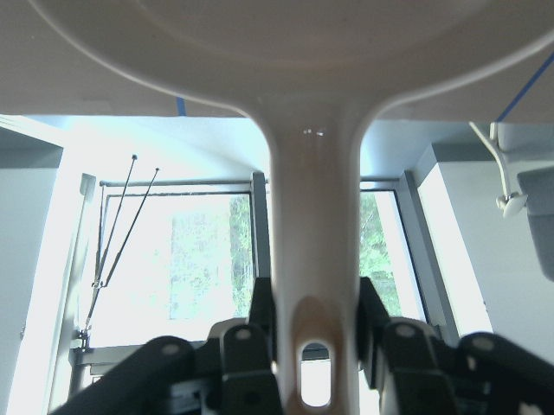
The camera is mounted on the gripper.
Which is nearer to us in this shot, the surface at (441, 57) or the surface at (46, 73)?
the surface at (441, 57)
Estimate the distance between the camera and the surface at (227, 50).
17.8cm
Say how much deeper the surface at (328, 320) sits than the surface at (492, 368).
3.9cm
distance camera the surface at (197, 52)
17.2cm
